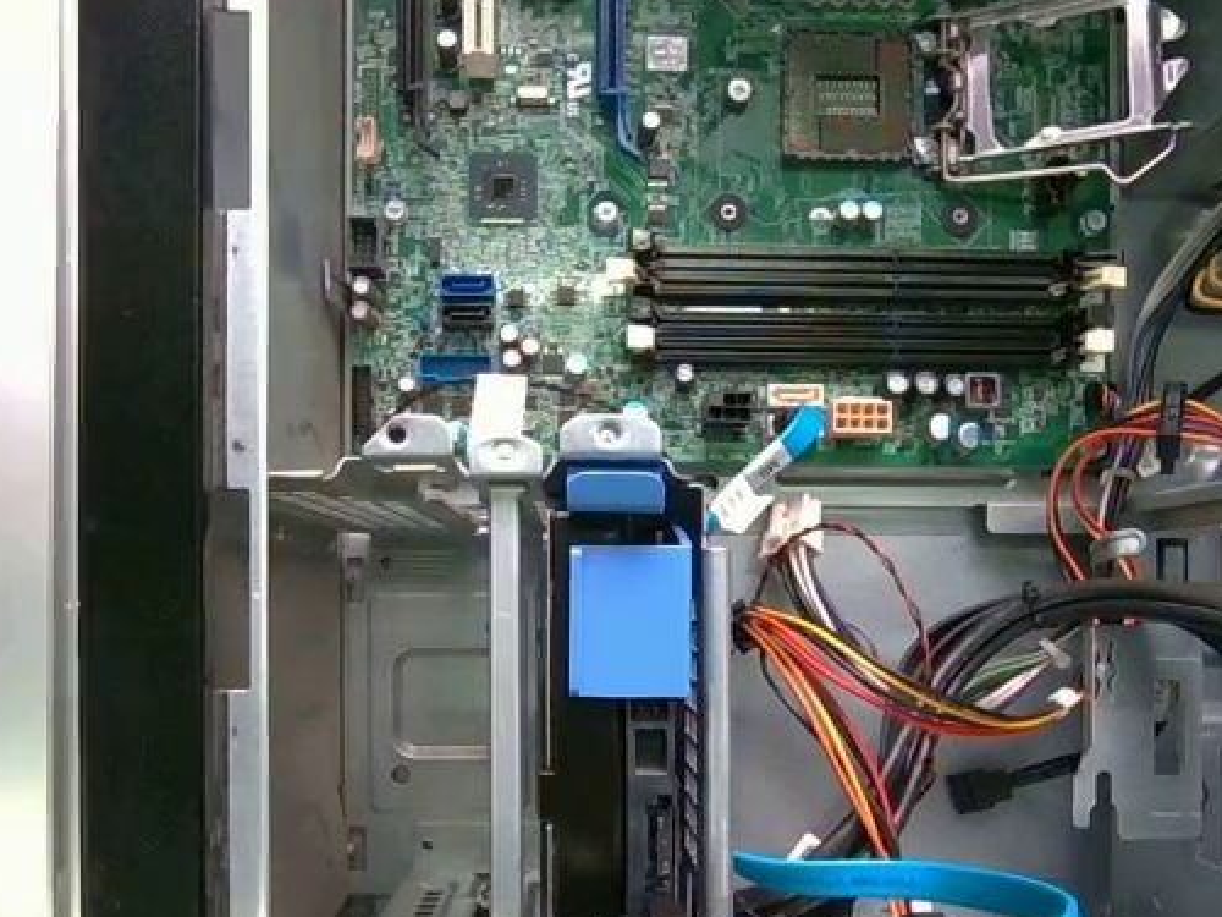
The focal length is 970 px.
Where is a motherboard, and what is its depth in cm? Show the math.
Location: (670, 206)
Edge pixels: (350, 231), (1108, 231)
Size in the image = 1108 − 350 = 758 px
Actual size ≈ 24.1 cm
Depth = focal length × actual size / size in the image = 970 × 24.1 / 758 = 30.8 cm
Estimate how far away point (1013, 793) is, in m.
0.319
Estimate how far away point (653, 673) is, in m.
0.164
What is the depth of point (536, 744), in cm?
17.0
